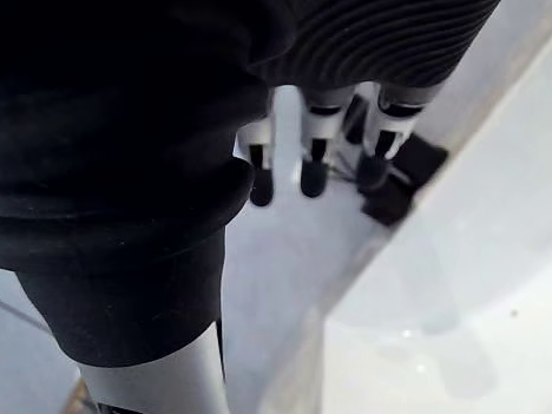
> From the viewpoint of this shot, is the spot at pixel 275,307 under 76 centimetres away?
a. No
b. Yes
b.
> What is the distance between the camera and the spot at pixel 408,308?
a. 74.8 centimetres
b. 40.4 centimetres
b.
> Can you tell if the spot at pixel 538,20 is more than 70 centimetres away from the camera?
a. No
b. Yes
a.
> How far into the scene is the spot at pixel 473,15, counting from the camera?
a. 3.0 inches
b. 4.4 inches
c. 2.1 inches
a.
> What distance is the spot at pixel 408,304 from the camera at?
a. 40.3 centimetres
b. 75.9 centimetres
a.
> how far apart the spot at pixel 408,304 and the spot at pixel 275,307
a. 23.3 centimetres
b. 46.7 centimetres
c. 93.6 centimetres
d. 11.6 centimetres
a.
